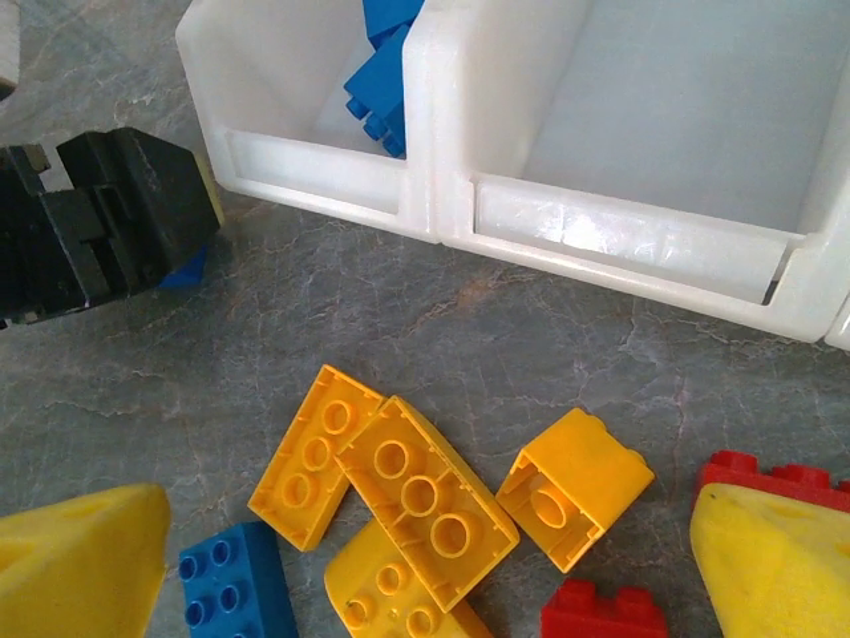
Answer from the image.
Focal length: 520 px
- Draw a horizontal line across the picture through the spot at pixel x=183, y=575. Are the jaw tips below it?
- No
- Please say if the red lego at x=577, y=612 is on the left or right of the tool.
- Right
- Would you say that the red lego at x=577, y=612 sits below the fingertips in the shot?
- Yes
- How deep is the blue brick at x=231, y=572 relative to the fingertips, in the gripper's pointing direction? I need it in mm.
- 62 millimeters
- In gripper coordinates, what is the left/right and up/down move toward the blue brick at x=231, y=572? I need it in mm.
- 74 millimeters to the left; 97 millimeters down
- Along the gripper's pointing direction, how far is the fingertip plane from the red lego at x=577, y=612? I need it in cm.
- 2.1 centimeters
